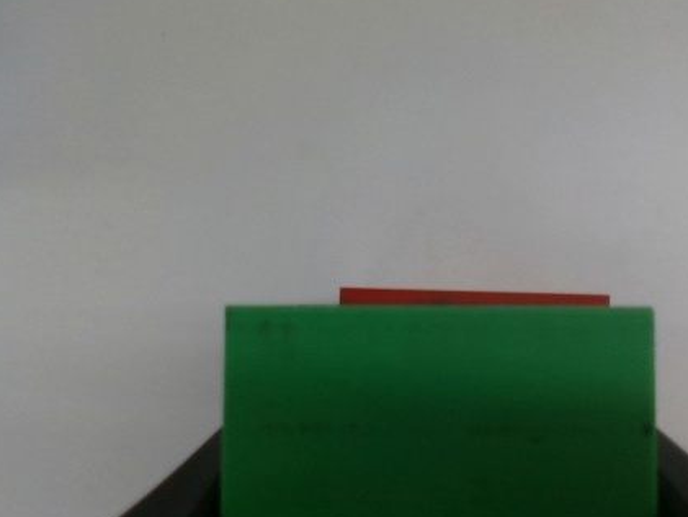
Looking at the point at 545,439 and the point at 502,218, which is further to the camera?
the point at 502,218

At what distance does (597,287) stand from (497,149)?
0.040 metres

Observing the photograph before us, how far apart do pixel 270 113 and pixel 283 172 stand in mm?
15

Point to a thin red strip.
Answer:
(474, 298)

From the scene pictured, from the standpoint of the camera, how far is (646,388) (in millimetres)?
82

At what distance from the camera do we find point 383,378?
8.2 centimetres

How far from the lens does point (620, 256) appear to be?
0.169 m

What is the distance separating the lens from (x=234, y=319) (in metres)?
0.084

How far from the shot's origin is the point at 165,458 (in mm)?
173

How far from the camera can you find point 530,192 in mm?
172

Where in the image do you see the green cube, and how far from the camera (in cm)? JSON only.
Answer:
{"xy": [440, 432], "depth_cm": 8.2}

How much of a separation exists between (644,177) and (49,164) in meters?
0.140

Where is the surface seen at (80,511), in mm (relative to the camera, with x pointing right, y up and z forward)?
(-60, -58, 173)

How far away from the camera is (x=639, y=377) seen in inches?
3.20

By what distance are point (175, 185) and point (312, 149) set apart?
3.3cm

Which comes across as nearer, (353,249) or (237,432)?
(237,432)

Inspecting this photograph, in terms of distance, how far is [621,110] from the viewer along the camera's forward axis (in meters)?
0.173

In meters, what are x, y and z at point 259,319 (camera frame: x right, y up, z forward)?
(-0.009, -0.007, 0.083)
